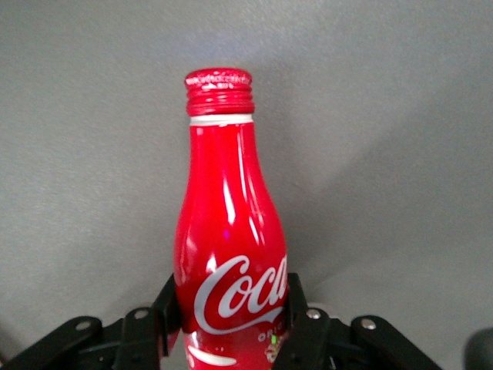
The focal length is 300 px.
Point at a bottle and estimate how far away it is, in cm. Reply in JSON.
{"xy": [229, 265], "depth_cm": 11.2}
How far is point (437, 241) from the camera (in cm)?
16.2
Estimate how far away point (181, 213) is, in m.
0.125
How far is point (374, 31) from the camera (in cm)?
14.5
